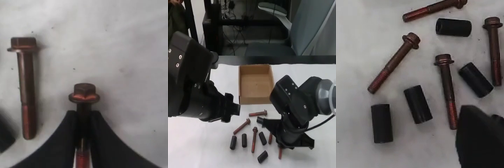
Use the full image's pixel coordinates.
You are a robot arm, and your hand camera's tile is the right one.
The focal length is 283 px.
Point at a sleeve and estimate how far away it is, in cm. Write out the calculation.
Position in the image: (382, 123)
Endpoints: (380, 104), (383, 143)
Apparent span = √((383 − 380)² + (143 − 104)²) = 39 px
Physical span ≈ 3.4 cm
Distance = focal length × physical span ÷ apparent span = 283 × 3.4 ÷ 39 = 24.7 cm
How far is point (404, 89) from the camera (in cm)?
28.3
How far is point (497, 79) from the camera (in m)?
0.30
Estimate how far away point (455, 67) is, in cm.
29.9
